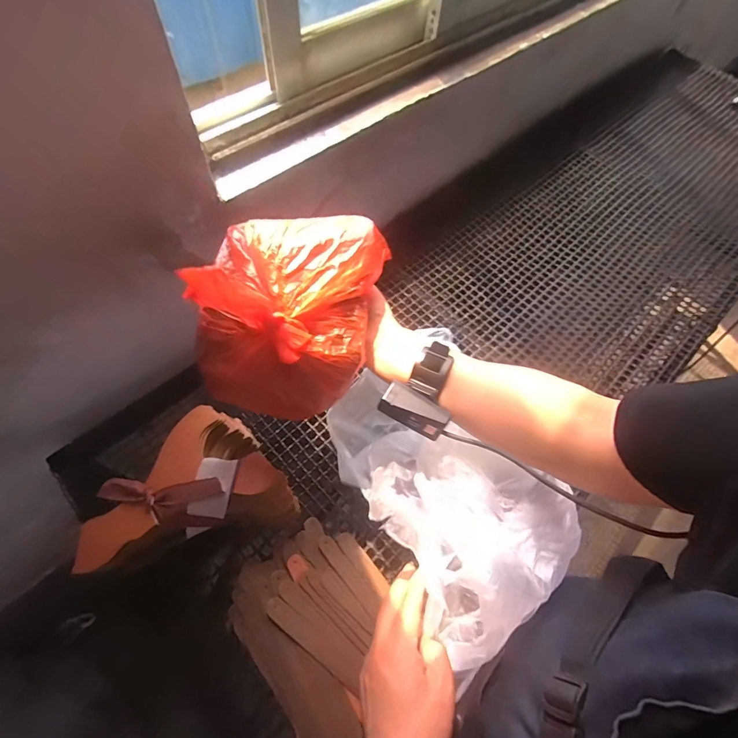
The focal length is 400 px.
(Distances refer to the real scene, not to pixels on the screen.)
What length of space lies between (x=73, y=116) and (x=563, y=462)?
599mm

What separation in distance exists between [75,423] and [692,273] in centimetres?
123.3

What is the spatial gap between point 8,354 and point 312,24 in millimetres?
593

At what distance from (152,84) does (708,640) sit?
60.6cm

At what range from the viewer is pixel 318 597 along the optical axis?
51.5 cm

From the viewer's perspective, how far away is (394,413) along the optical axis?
40.0 centimetres

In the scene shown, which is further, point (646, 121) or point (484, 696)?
point (646, 121)

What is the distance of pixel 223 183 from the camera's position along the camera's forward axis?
55.4cm

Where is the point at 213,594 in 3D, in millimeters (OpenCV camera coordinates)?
(-547, 794, 1413)

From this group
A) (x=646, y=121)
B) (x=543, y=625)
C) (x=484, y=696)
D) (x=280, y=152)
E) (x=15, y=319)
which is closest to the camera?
(x=543, y=625)

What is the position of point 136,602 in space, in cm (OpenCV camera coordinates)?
(-71.5, 72.0, 123.4)

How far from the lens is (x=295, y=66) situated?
57.9 centimetres

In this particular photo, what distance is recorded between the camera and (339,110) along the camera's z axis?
2.062ft

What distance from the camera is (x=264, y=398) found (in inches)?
16.86

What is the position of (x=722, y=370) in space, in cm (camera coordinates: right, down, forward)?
(147.8, 0.6, 167.6)

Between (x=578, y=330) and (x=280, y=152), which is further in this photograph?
(x=578, y=330)

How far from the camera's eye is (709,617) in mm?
217

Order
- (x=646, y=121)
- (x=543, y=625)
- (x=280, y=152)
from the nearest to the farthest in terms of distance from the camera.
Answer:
(x=543, y=625) < (x=280, y=152) < (x=646, y=121)

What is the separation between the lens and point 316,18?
0.56m

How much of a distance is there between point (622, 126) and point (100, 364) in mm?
1435

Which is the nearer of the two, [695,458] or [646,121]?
[695,458]

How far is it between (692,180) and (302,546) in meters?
1.31

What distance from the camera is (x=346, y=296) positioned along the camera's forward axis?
39.9 cm
